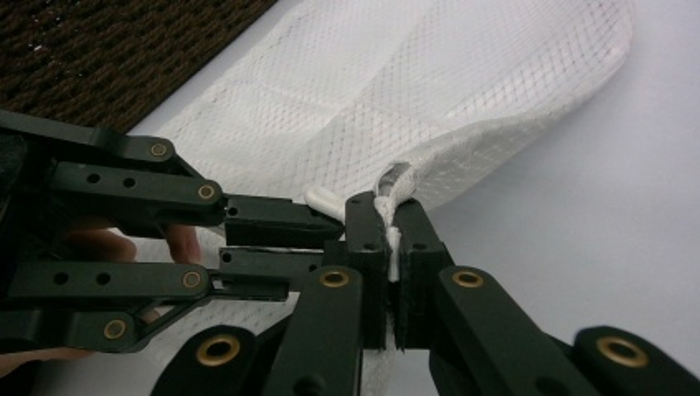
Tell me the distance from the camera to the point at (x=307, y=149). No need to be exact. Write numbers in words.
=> Two hundred thirty-nine millimetres
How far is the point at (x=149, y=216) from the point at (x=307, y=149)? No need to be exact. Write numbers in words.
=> One hundred twenty-eight millimetres
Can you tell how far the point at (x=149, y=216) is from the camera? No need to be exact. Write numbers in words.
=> One hundred twenty-four millimetres
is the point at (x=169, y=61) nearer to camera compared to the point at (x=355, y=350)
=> Nope
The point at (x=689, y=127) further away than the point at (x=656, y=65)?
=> Nope
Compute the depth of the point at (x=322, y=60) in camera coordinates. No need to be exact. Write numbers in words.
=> Three hundred one millimetres
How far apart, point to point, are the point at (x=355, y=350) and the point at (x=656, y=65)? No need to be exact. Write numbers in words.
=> Two hundred seventy-two millimetres
